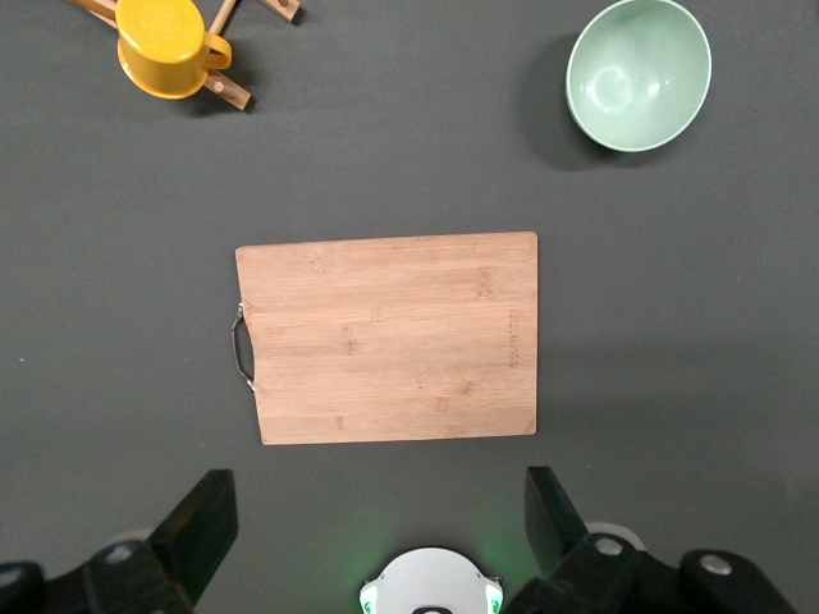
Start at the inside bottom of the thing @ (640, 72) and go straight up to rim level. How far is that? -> 5 centimetres.
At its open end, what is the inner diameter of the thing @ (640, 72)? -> 13 centimetres.
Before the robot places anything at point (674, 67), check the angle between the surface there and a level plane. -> 53 deg.
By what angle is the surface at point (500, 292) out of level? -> 1 deg.
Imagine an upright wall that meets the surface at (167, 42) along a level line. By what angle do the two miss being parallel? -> 67 deg.
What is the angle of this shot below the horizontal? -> 78 deg.
